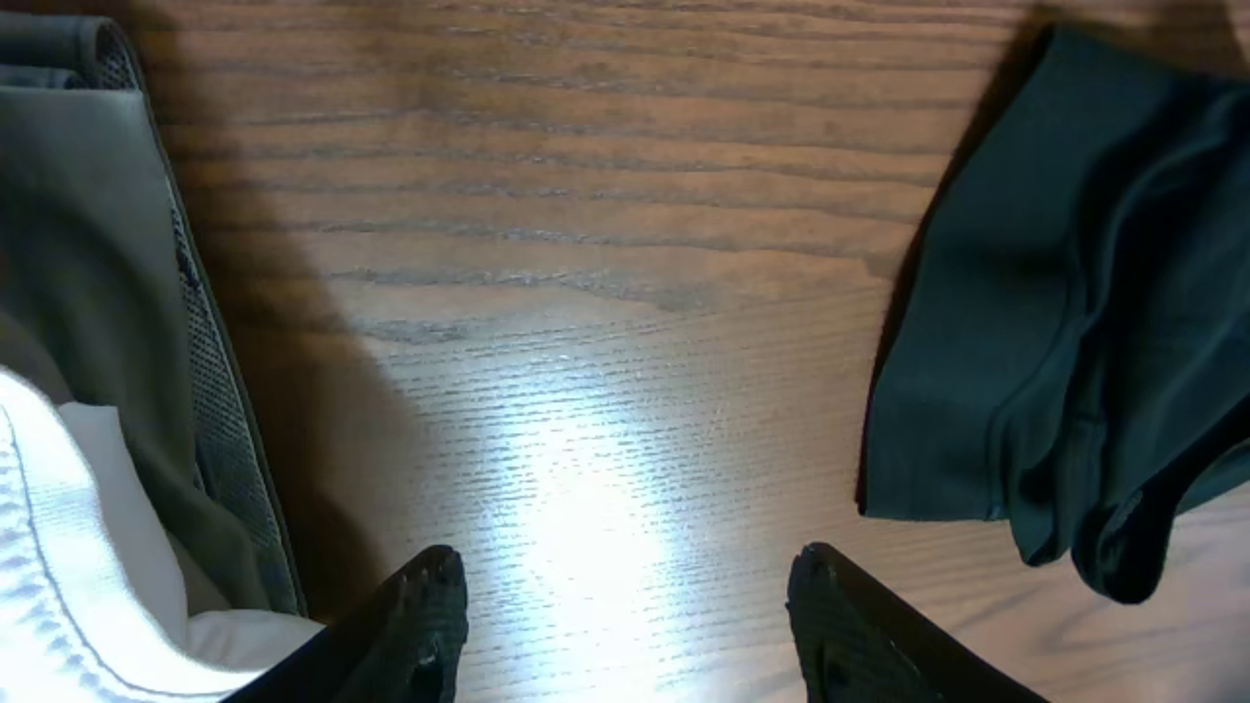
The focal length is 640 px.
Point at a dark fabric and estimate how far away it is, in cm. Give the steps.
Position in the image: (1061, 401)
Edge pixels: (1021, 555), (1177, 69)
Size in pixels = sqrt((1177 - 1021)**2 + (555 - 69)**2) = 510 px
Real size ~ 21.7 cm
Distance from the camera = focal length * real size / size in pixels = 640 * 21.7 / 510 = 27.2 cm
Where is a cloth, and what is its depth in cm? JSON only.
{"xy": [110, 325], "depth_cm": 15.3}
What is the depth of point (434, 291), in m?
0.201
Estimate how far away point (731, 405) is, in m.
0.243
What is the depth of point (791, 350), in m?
0.241
